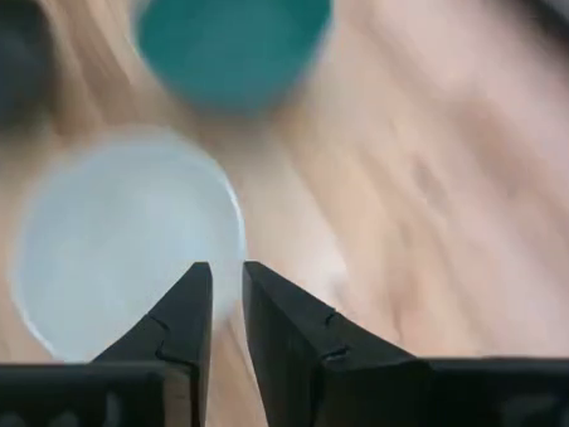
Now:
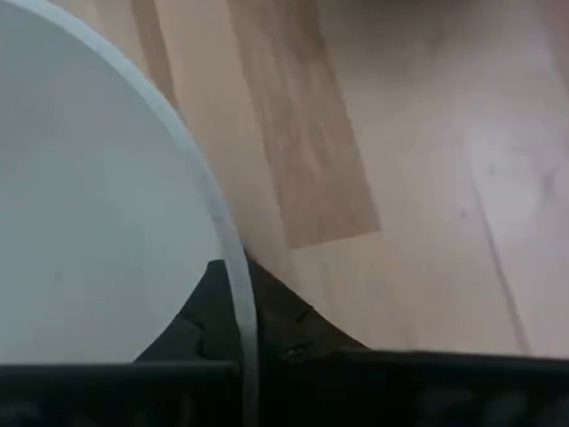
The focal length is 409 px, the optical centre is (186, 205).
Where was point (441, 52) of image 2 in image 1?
[15, 163]
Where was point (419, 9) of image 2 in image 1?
[6, 142]
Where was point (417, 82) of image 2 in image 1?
[4, 180]
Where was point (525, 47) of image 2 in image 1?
[49, 158]
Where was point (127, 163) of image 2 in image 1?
out of view
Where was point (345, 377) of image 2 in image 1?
on the gripper
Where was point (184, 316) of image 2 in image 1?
on the gripper
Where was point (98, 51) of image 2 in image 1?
out of view
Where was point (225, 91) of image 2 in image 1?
out of view
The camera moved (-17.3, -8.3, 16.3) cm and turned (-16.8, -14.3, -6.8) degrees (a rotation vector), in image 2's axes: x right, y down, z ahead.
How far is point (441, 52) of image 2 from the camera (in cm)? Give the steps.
Same point in image 1: (15, 163)
Lens distortion: small
Corrected for the turn = (15, 163) rotated by (16.8, 14.3, 6.8) degrees = (131, 27)
Parallax in x = 131 - 441 = -310 px
Pixels from centre = 131 - 186 = -55 px
Depth = (focal length * move right - pixels from centre * move ahead) / parallax = (409 * (-17.3) - (-55) * 16.3) / (-310) = (-7075.7 - (-896.5)) / (-310) = -6179.2 / (-310) = 19.9 cm
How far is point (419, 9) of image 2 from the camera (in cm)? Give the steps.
Same point in image 1: (6, 142)
Lens distortion: small
Corrected for the turn = (6, 142) rotated by (16.8, 14.3, 6.8) degrees = (123, 3)
Parallax in x = 123 - 419 = -296 px
Pixels from centre = 123 - 186 = -63 px
Depth = (focal length * move right - pixels from centre * move ahead) / parallax = (409 * (-17.3) - (-63) * 16.3) / (-296) = (-7075.7 - (-1026.9)) / (-296) = -6048.8 / (-296) = 20.4 cm
